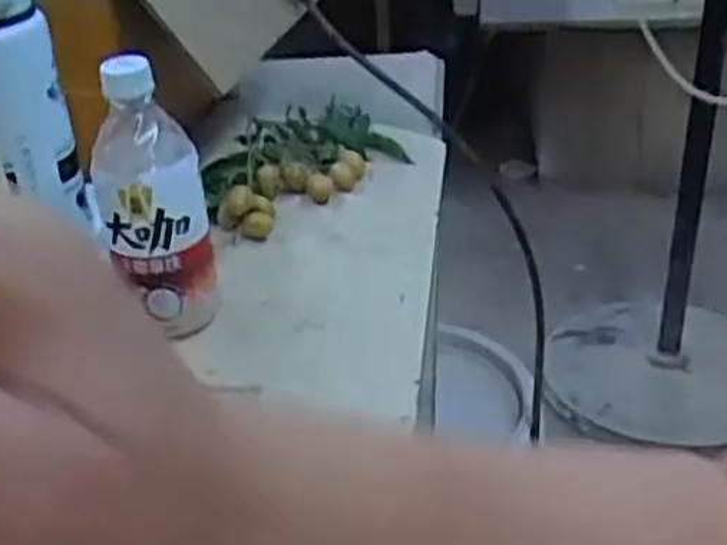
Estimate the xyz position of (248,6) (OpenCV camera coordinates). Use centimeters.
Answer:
(-11.0, -25.4, 94.5)

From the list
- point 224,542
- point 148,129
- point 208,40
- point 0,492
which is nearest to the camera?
point 0,492

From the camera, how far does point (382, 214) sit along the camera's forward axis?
31.57 inches

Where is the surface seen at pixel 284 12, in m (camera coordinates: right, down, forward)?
(-0.075, -0.247, 0.942)

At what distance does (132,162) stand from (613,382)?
116.7 centimetres

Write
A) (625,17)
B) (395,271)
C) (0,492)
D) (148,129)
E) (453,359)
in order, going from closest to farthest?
(0,492) → (148,129) → (395,271) → (453,359) → (625,17)

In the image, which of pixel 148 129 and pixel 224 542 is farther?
pixel 148 129

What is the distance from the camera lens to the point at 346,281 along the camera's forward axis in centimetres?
72.6

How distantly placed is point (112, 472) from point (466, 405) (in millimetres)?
983

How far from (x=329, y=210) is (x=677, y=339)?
1.029 m

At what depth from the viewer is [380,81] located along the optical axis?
0.929 meters

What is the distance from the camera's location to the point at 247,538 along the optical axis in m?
0.183

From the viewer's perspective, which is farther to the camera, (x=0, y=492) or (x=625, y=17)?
(x=625, y=17)

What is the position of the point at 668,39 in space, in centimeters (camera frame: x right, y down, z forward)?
(61.7, -47.1, 202.9)

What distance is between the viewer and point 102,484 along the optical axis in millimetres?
148

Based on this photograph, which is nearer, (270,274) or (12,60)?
(12,60)

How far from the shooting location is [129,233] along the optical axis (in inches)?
24.62

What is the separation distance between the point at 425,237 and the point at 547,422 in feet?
2.981

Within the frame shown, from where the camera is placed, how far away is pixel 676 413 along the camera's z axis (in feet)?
5.338

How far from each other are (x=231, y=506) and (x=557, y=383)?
59.33 inches

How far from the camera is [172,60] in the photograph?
797 millimetres

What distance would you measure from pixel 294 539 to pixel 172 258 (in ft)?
1.530

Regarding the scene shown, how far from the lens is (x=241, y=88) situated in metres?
1.029
